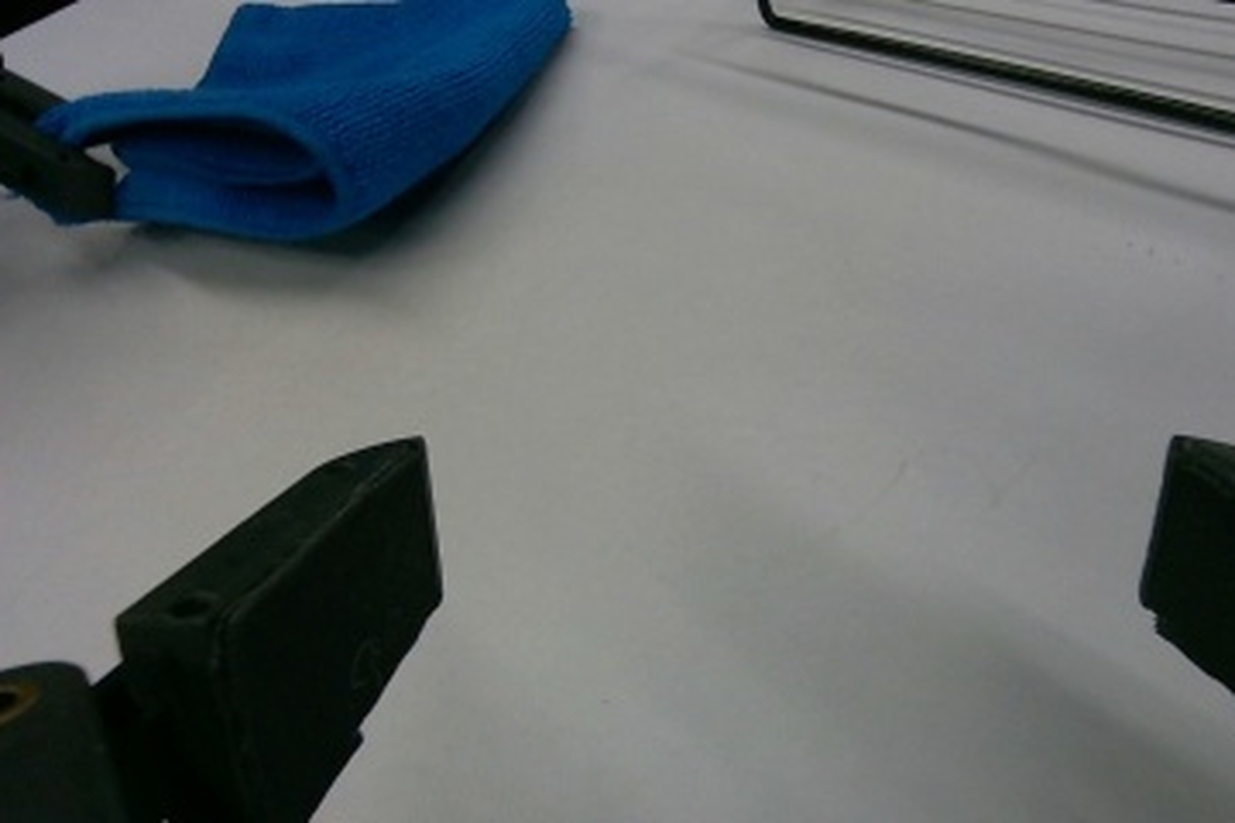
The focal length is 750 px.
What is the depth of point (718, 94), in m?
0.249
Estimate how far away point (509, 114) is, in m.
0.271
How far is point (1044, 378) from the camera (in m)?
0.157
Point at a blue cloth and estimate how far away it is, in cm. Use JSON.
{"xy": [341, 104], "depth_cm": 20.9}
